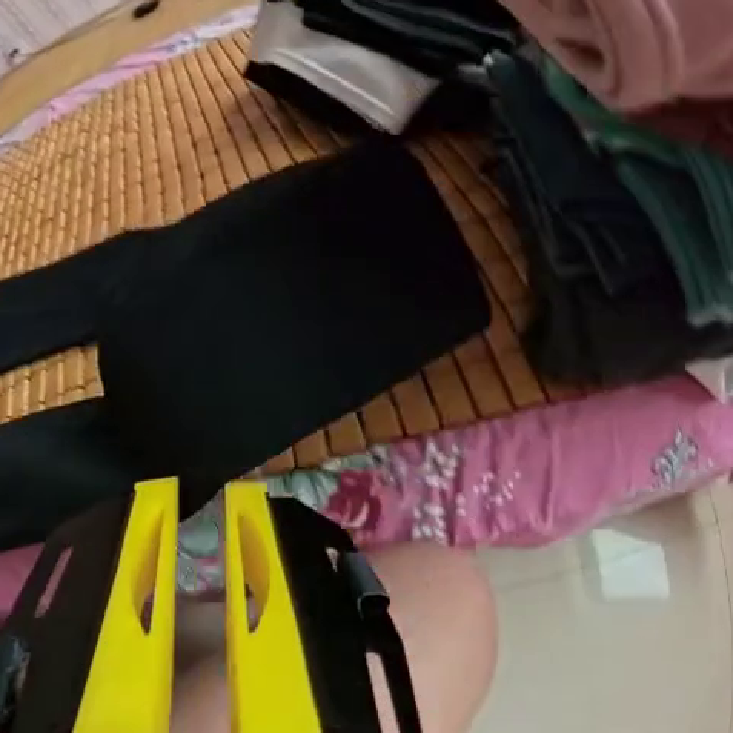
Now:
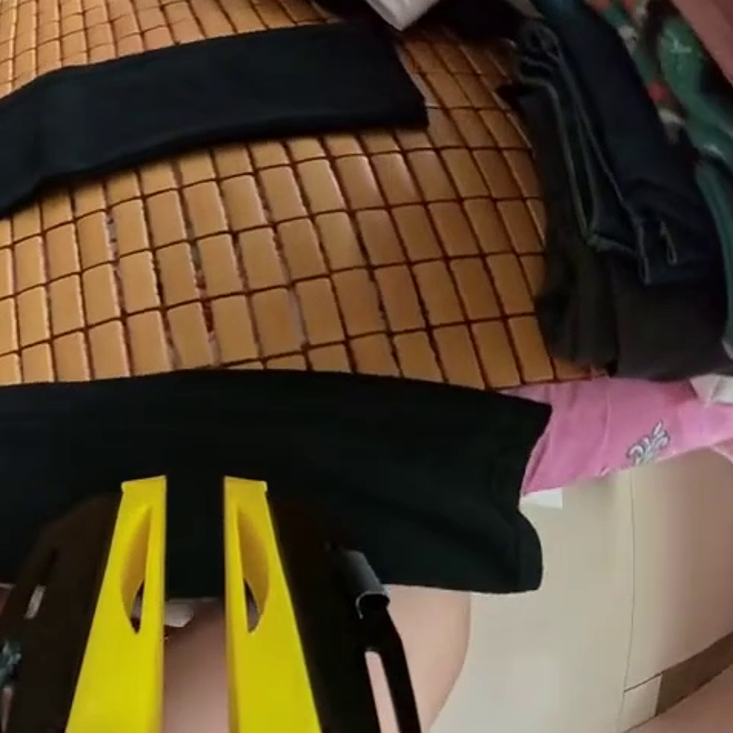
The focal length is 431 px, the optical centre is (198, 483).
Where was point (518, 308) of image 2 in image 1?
[507, 342]
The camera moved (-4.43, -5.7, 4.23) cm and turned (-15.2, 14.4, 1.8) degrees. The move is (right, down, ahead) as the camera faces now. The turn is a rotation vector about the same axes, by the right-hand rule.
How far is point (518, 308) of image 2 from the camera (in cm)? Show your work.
In image 1: (507, 342)
Lens distortion: too large to triangulate
Depth ≈ 18.9 cm
